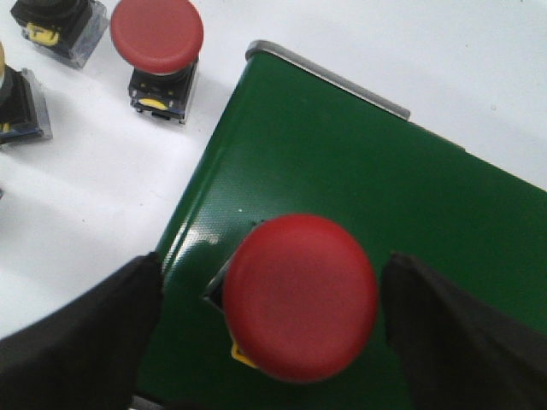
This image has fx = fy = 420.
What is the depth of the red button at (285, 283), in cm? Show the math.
True span ≈ 4.0 cm
Opposite edges: (243, 241), (357, 355)
Span in pixels = √((357 - 243)² + (355 - 241)²) = 161 px
Depth = focal length · true span / span in pixels = 420 · 4.0 / 161 = 10.4 cm
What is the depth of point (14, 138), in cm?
20.9
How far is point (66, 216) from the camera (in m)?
0.225
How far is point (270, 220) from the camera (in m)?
0.107
